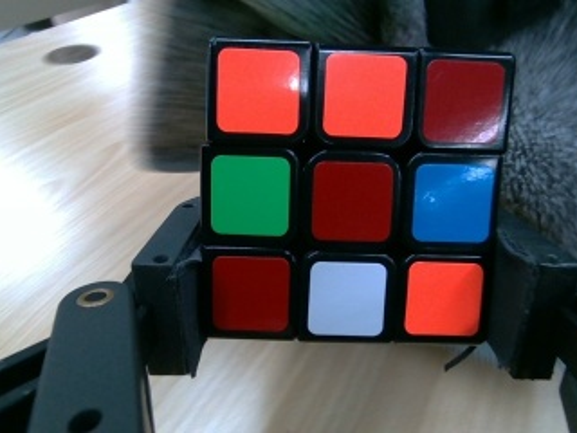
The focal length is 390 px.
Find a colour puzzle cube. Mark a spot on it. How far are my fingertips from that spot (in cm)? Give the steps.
Where the fingertips would meet: pixel (328, 223), depth: about 11.2 cm
Colour puzzle cube: pixel (354, 150), depth: about 7.9 cm
Ahead = object depth - fingertip depth = 7.9 - 11.2 = -3.3 cm
Right of the fingertips: about 0.2 cm
Down from the fingertips: about -1.5 cm
Total distance = sqrt(ahead^2 + right^2 + down^2) = sqrt((-3.3)^2 + 0.2^2 + (-1.5)^2) = 3.6 cm
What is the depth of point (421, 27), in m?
0.115
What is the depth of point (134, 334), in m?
0.062
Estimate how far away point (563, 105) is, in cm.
12.4
